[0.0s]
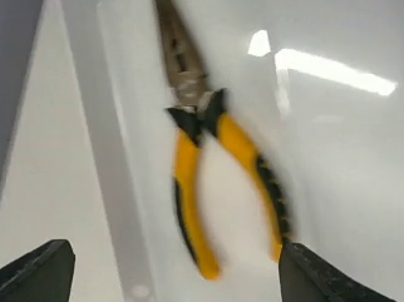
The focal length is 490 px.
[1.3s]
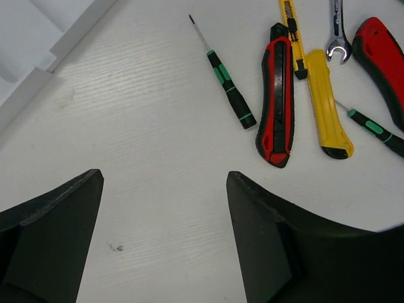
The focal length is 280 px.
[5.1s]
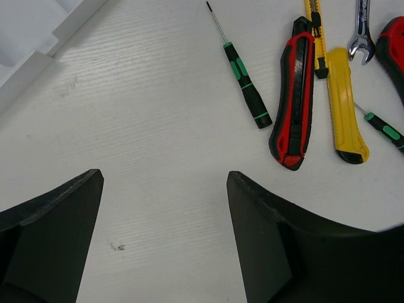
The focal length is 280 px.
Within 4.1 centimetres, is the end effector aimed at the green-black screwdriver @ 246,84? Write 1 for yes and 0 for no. 0
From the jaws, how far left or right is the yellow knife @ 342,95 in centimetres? 18.3 centimetres right.
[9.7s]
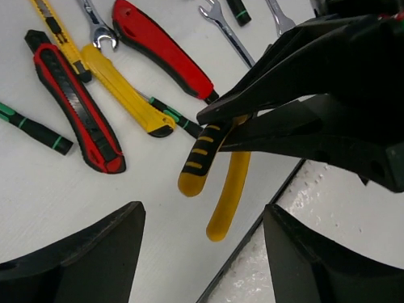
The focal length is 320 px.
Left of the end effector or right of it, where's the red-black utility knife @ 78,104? Left.
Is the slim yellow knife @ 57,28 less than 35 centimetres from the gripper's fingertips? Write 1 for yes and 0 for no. 1
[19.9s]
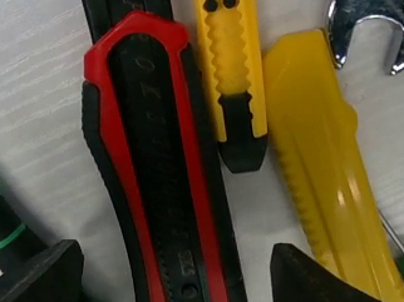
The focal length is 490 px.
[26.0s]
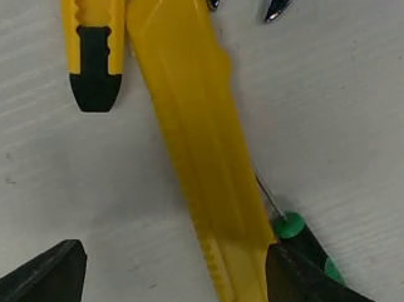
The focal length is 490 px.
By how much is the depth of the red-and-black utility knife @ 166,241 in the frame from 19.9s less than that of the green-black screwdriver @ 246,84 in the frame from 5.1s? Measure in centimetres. 15.0 centimetres.
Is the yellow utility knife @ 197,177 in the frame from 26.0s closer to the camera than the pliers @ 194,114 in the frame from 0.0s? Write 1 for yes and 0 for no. 1
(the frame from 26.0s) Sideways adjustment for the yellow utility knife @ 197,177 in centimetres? 0.7 centimetres right.
